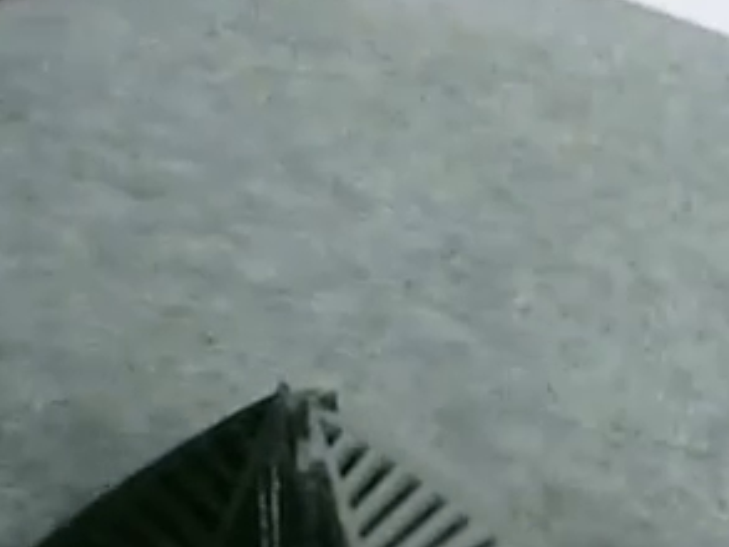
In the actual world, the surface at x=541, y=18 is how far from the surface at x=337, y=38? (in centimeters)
9.5 centimeters.
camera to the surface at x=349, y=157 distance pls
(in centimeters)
41.5 centimeters.
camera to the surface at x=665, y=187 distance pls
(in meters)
0.409 meters.
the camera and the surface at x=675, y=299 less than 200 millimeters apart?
No.
